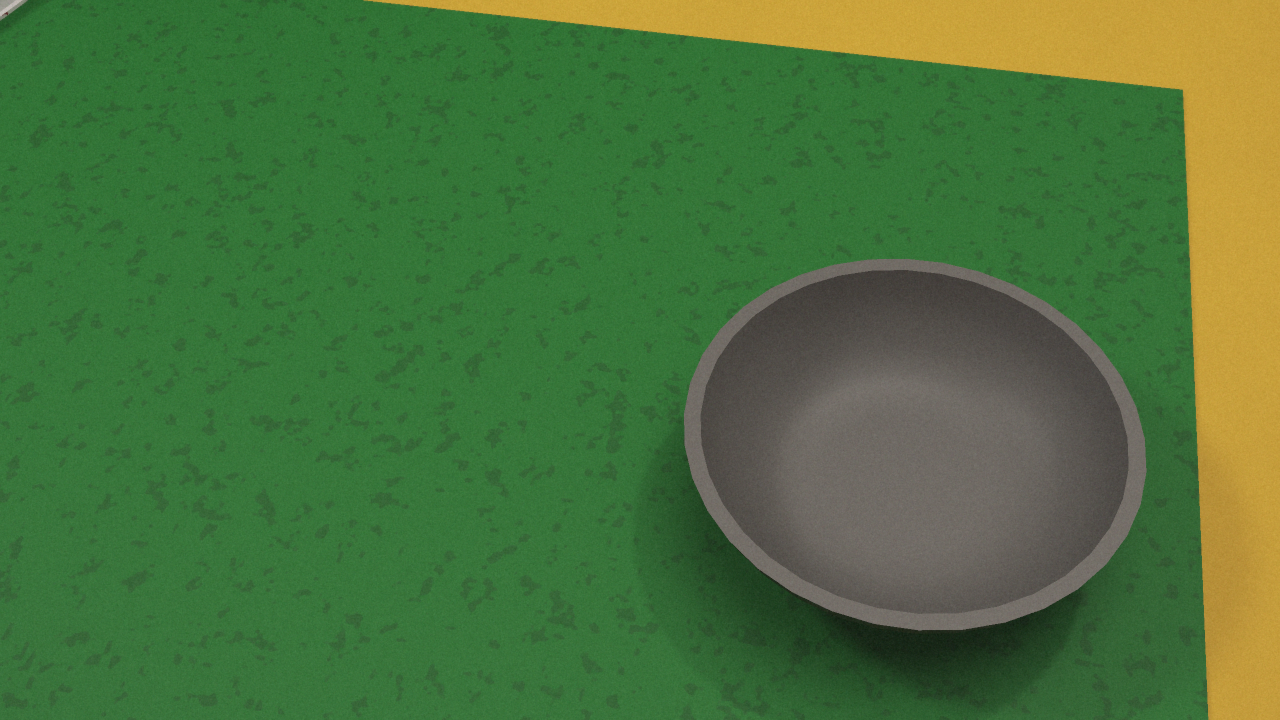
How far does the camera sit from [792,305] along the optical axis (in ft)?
0.921

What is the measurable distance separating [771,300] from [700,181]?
6.1 cm

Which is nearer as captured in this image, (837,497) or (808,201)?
(837,497)

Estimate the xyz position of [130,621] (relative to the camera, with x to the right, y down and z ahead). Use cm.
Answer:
(-9.3, 4.8, 26.3)

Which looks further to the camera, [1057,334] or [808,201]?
[808,201]

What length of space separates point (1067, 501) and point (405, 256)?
0.489 ft

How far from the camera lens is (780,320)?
281 mm

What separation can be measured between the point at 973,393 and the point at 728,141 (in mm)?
92

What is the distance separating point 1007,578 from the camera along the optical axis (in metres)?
0.255

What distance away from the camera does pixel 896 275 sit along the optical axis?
0.928 feet

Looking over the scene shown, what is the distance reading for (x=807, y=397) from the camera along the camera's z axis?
0.284 meters

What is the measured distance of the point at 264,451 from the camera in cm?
28.6

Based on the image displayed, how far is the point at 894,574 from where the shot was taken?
260 millimetres

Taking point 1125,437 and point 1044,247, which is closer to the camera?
point 1125,437

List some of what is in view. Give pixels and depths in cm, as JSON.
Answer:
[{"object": "bowl", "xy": [914, 445], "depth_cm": 27.8}]

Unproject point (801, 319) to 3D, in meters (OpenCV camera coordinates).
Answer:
(0.032, -0.008, 0.283)

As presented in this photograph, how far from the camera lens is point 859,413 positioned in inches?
11.14

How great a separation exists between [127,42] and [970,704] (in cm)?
26.3
